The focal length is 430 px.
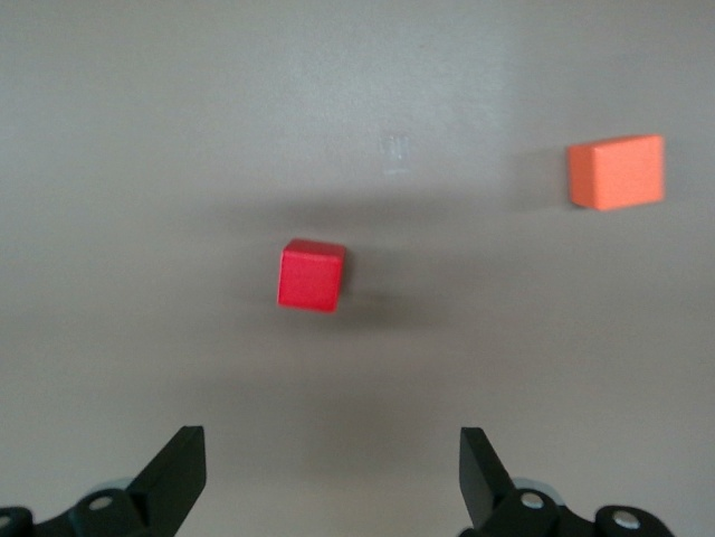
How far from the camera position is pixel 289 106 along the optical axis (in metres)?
0.36

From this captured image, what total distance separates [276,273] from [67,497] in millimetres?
360

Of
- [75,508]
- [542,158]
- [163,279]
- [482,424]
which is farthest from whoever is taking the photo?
[482,424]

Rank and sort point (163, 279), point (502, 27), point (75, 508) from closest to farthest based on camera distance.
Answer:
point (75, 508) → point (502, 27) → point (163, 279)

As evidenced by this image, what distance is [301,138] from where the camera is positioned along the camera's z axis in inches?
14.41

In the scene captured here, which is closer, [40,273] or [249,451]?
[40,273]

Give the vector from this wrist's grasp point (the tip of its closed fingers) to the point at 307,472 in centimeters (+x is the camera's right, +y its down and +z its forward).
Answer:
(-4.7, 15.1, 29.7)

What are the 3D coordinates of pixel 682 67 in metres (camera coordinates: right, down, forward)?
(0.256, -0.164, 0.343)

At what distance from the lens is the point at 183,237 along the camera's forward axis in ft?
1.29

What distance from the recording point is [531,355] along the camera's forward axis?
0.42m

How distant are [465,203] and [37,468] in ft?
1.74

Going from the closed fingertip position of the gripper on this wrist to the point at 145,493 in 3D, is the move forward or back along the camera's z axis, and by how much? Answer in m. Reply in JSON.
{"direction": "back", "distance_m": 0.052}

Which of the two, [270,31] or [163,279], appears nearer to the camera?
[270,31]

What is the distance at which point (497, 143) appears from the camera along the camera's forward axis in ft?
1.19

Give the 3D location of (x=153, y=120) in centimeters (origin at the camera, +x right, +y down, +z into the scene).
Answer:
(-17.6, -12.9, 36.4)

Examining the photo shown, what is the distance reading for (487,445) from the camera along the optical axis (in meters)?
0.14

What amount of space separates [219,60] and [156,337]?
10.25 inches

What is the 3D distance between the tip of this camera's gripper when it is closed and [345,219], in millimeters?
247

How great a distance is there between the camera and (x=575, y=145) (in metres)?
0.36

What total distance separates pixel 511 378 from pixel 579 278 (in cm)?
11.6

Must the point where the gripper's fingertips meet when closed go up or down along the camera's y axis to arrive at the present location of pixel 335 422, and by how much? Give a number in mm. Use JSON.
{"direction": "down", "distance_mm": 90}

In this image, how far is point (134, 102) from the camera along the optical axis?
36.0cm

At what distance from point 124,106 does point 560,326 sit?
17.10 inches

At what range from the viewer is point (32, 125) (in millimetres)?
367

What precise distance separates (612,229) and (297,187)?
0.923ft

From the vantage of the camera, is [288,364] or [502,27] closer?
[502,27]

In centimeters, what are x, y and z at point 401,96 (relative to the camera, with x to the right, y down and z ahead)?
(3.3, -14.5, 35.5)
